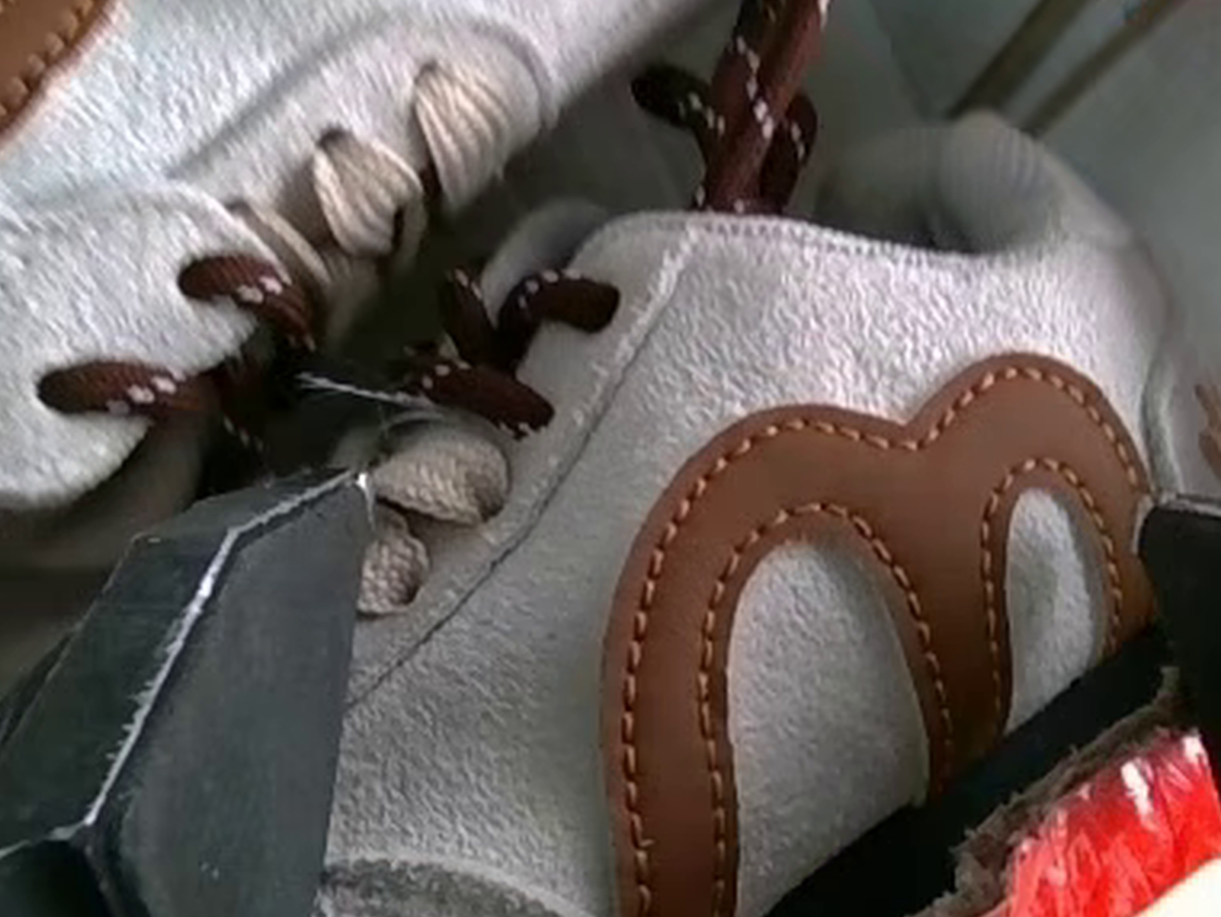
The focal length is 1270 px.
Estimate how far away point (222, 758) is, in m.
0.070
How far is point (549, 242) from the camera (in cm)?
13.2
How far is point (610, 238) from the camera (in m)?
0.122
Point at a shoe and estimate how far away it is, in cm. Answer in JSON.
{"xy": [783, 533], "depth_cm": 10.7}
